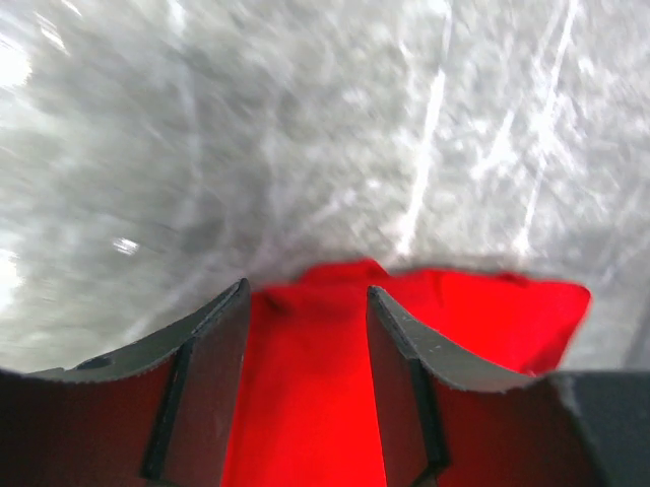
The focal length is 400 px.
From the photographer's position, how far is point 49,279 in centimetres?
14.8

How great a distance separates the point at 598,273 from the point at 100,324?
397 mm

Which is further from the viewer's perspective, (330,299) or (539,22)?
(539,22)

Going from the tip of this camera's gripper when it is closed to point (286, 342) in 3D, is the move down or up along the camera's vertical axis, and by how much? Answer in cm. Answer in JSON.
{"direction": "down", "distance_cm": 3.0}

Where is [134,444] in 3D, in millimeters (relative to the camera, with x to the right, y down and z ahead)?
(-30, 32, 63)

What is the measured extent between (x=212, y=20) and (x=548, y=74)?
0.680ft

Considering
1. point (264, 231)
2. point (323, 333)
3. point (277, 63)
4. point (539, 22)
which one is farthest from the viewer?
point (539, 22)

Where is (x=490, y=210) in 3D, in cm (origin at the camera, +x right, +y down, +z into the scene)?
(10.8, -2.3, 25.8)

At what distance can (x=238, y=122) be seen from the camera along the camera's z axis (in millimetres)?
164

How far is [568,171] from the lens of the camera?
28.7 centimetres

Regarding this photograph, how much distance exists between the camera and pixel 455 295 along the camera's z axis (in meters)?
0.242

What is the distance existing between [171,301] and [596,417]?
0.168 meters

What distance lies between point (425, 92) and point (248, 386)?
17.3cm

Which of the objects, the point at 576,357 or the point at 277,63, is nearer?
the point at 277,63

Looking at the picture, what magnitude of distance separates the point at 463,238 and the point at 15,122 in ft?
0.758

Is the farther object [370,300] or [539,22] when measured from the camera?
[539,22]

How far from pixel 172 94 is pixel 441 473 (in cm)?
14.7

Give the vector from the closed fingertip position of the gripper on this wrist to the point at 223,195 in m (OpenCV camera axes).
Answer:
(-0.037, -0.039, 0.021)

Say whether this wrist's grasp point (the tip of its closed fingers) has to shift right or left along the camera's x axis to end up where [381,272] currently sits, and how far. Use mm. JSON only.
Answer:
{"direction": "right", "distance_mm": 38}

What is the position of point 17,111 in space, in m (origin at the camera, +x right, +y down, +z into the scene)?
(-0.100, -0.044, 0.128)

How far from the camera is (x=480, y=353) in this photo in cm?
26.9

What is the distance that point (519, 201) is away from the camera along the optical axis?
10.63 inches

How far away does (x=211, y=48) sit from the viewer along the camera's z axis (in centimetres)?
15.0

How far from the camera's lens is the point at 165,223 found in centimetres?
16.2

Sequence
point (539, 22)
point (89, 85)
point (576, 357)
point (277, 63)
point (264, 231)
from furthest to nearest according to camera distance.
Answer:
point (576, 357), point (539, 22), point (264, 231), point (277, 63), point (89, 85)

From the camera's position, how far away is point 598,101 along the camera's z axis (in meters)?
0.279

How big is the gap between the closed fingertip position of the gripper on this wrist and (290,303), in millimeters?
45
